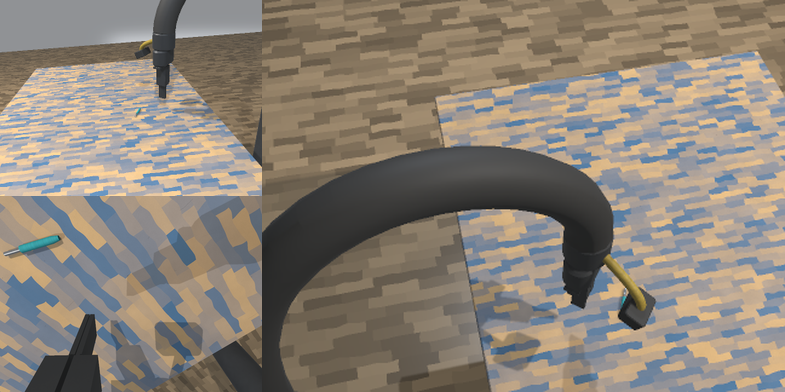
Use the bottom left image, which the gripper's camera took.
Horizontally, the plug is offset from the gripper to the left.
